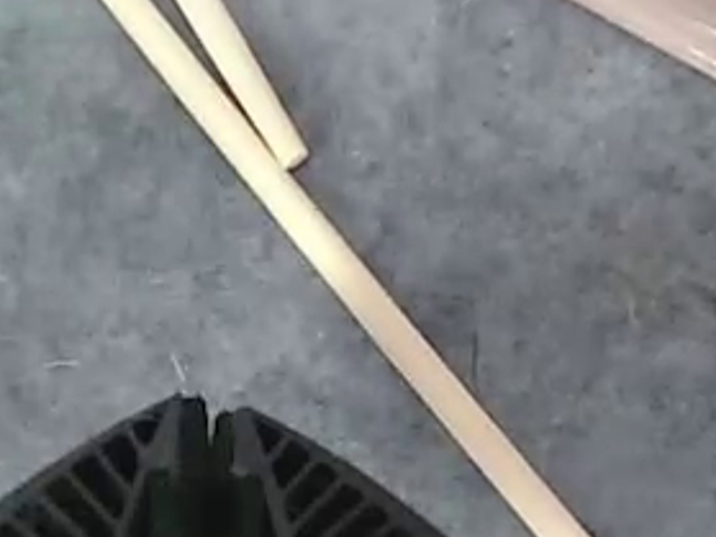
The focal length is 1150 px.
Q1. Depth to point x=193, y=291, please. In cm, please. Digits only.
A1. 17.2

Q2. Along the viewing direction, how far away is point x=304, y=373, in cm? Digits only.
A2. 17.0

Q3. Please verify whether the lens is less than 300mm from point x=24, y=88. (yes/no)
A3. Yes.

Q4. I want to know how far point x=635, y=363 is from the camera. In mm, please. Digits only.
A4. 169

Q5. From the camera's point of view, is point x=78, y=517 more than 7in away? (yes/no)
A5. No.

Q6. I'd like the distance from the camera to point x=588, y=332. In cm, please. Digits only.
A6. 16.9

